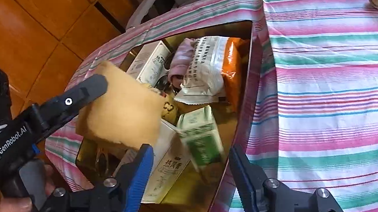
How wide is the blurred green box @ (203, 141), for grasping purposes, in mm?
36
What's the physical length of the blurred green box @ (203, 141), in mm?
56
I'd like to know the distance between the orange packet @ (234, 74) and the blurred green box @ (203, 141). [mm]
83
